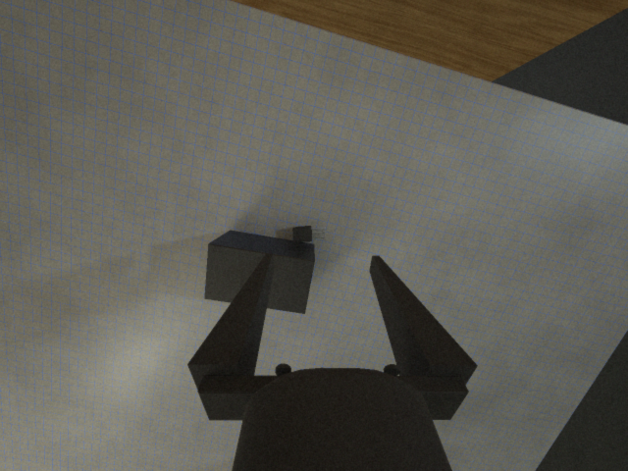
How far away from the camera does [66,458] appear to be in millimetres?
339

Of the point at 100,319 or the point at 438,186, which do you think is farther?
the point at 100,319

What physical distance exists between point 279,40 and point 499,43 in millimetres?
629

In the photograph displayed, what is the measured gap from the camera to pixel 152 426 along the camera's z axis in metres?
0.326

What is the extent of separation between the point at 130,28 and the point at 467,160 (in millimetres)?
353

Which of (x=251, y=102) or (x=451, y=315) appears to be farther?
(x=451, y=315)

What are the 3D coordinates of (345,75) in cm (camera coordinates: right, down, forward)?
(3.1, -15.6, 22.5)

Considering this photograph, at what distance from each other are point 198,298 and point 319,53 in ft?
0.968

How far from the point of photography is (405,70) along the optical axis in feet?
0.737

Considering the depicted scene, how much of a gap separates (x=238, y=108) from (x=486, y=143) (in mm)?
257

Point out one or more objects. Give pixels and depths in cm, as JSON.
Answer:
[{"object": "plug", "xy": [308, 234], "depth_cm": 24.8}, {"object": "box", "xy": [245, 255], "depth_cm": 20.7}]

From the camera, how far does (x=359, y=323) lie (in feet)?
0.952

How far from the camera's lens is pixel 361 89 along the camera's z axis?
0.228 metres

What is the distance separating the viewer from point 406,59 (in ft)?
0.730

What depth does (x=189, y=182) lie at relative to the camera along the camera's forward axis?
0.248 m

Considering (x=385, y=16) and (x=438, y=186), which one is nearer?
(x=438, y=186)

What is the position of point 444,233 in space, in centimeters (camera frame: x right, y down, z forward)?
(14.8, -0.3, 26.3)

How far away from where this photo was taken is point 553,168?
0.248m
